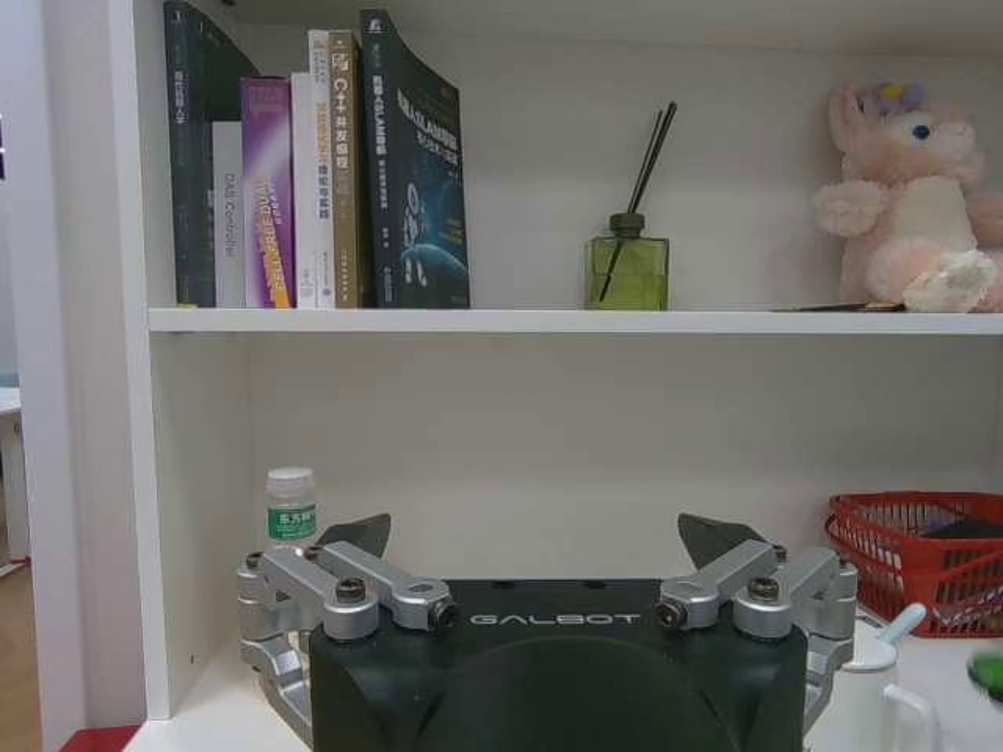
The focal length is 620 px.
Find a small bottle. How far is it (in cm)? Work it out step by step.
Position in the image: (290, 486)
Opposite edges: (269, 507), (314, 506)
Size in the image = √((314 − 269)² + (507 − 506)²) = 45 px
True size ≈ 3.8 cm
Depth = focal length × true size ÷ size in the image = 620 × 3.8 ÷ 45 = 52.4 cm
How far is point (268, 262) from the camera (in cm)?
55.2
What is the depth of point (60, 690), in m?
0.742
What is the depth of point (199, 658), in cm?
58.5
